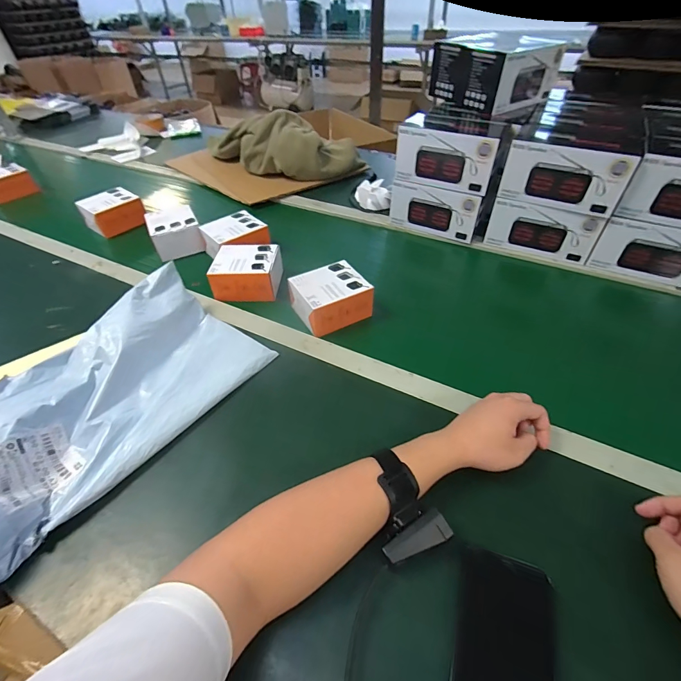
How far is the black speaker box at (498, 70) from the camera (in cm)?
80.0
